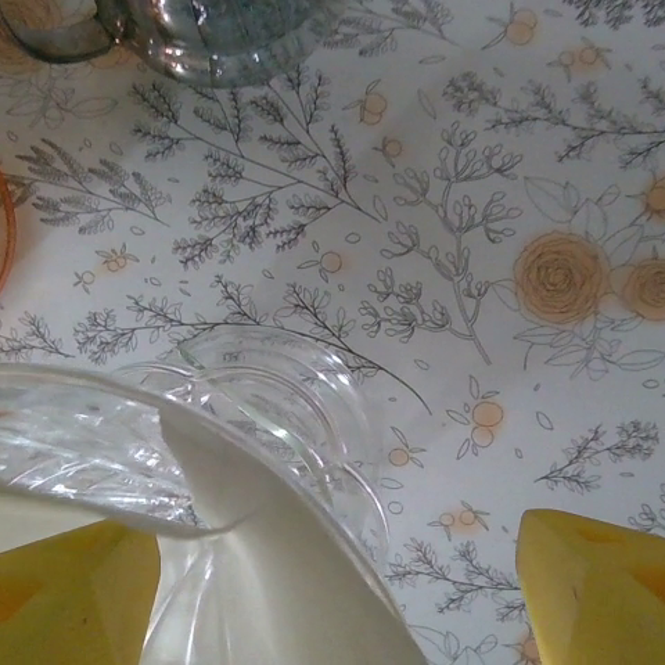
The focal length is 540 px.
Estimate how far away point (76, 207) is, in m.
0.239
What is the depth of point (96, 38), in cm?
21.0
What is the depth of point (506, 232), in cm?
22.9
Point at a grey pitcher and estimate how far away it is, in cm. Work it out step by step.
Location: (202, 42)
Edge pixels: (17, 43), (317, 43)
Span in pixels = 317 - 17 = 300 px
Actual span ≈ 11.2 cm
Distance = focal length * actual span / span in pixels = 540 * 11.2 / 300 = 20.2 cm
